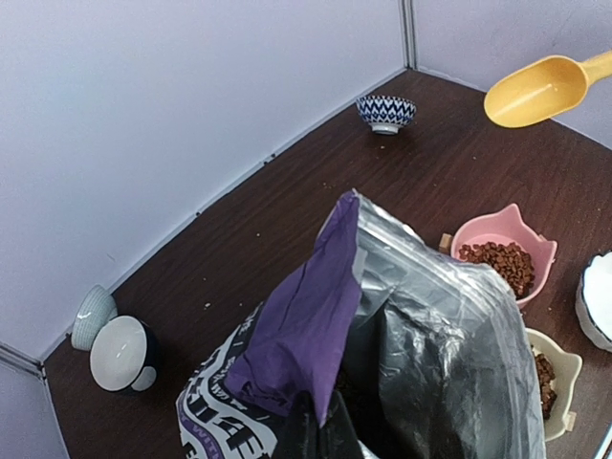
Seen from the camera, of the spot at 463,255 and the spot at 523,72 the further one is the spot at 463,255.
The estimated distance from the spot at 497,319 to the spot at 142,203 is 555 mm.
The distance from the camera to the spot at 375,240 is 159 mm.
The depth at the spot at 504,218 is 365 mm.
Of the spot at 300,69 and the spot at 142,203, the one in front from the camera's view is the spot at 142,203.
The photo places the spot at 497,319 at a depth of 144 mm.
